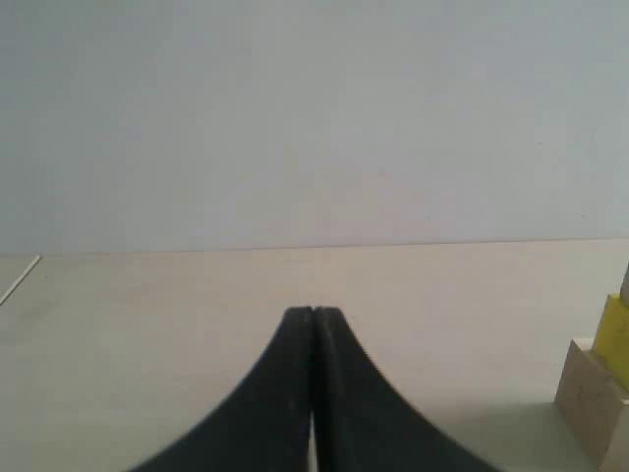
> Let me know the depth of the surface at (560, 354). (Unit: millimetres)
About 550mm from the camera.
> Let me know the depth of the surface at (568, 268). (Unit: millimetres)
About 716mm from the camera.
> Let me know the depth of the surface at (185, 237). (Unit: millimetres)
About 748mm from the camera.
